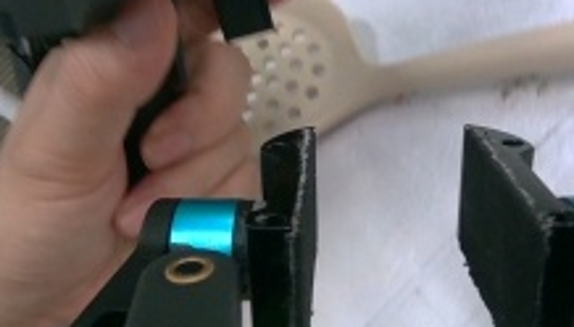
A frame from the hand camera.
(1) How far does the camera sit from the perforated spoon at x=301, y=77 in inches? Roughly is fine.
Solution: 11
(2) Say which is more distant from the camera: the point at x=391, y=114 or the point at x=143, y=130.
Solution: point at x=391, y=114
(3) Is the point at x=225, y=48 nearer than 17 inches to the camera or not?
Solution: Yep.
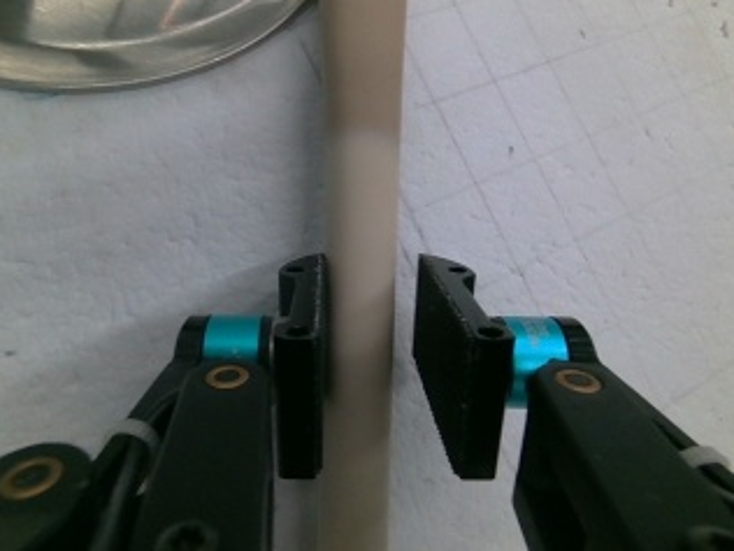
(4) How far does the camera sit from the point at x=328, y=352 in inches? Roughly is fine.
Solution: 3
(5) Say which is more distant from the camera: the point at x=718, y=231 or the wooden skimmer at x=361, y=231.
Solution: point at x=718, y=231
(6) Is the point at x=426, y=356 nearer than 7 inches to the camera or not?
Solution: Yep.
